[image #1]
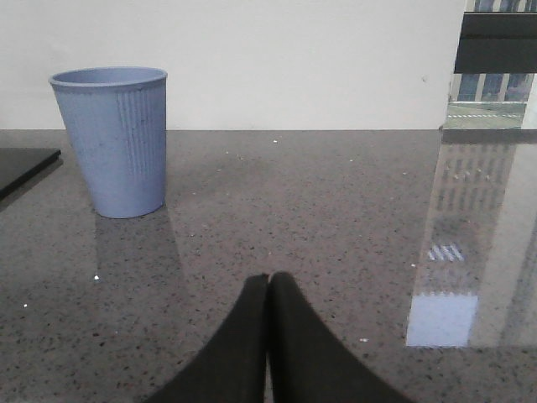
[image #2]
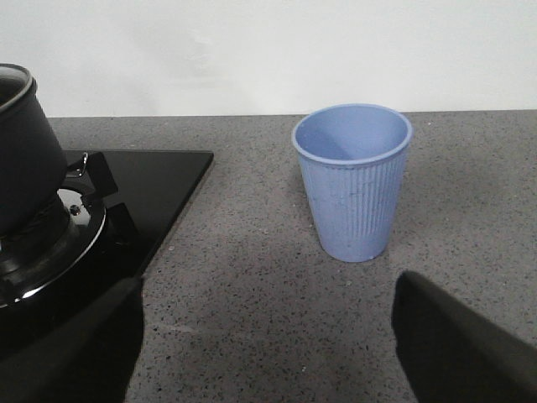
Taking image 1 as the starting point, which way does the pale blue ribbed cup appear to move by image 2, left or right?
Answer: right
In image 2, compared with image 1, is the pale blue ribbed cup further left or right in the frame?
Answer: right
